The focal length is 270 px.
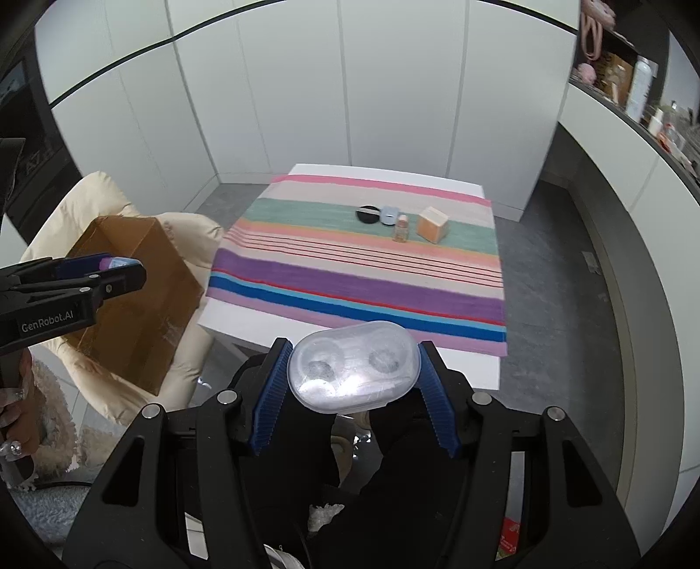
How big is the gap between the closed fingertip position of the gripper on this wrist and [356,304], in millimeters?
328

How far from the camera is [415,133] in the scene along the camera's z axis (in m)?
1.004

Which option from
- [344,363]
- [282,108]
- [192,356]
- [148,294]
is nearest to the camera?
[344,363]

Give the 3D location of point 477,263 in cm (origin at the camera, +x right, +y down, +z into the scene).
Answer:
(25.0, -2.7, 49.4)

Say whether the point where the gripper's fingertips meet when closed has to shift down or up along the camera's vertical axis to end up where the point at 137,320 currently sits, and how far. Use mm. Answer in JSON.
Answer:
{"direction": "down", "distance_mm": 36}

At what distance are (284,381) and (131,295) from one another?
40.3cm

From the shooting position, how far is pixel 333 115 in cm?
103.0

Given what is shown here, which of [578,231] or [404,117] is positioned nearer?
[404,117]

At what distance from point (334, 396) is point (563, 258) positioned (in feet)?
4.657

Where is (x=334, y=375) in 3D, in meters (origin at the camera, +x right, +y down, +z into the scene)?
(-0.007, 0.041, 0.107)

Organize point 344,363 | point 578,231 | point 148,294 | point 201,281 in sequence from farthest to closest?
point 578,231 > point 201,281 > point 148,294 > point 344,363

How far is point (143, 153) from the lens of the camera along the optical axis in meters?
0.893

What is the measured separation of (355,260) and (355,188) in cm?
23.1

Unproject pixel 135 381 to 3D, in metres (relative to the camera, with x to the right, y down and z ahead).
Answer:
(-0.384, 0.186, 0.341)

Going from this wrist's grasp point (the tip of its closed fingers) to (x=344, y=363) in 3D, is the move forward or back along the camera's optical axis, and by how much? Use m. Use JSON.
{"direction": "back", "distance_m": 0.019}

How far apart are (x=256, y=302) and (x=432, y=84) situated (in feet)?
3.213

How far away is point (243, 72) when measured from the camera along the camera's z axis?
35.35 inches

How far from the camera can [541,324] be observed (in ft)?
2.815

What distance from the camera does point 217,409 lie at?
66mm

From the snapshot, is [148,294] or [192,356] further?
[192,356]

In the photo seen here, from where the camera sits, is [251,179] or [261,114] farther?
[251,179]

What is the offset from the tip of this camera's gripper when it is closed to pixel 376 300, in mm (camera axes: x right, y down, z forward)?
(43, 3, 329)

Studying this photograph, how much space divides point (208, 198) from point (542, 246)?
6.173 ft

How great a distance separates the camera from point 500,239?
111.9 cm

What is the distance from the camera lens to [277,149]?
4.081 ft

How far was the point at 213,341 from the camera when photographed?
520 millimetres

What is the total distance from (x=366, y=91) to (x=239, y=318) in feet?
3.198
